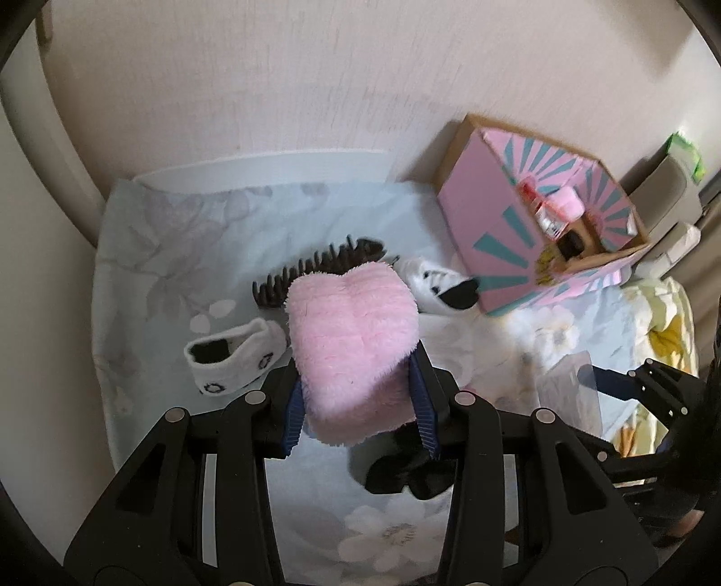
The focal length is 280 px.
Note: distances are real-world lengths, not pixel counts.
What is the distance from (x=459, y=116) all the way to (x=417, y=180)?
10.0 cm

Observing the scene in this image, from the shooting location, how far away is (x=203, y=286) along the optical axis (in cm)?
22.0

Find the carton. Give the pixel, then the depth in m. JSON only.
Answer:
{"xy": [505, 235], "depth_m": 0.213}

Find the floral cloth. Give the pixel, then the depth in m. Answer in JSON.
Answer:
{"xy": [180, 253], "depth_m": 0.227}

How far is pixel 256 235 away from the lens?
250 mm

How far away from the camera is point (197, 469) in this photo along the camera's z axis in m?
0.06

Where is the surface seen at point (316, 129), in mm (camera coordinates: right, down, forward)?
(-41, -151, 228)

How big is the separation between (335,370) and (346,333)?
16 millimetres

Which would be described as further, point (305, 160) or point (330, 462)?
point (305, 160)

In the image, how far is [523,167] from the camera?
0.28m

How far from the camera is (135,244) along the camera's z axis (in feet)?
0.66

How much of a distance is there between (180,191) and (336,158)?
0.577 ft

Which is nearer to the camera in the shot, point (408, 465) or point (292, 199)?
point (408, 465)

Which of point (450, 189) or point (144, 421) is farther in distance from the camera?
point (450, 189)

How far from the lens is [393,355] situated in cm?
10.9

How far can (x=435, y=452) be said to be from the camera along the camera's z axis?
0.07m

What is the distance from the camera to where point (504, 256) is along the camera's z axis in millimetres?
218

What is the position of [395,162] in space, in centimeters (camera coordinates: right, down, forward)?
(3.9, -14.0, 28.2)

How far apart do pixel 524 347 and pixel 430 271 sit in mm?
137
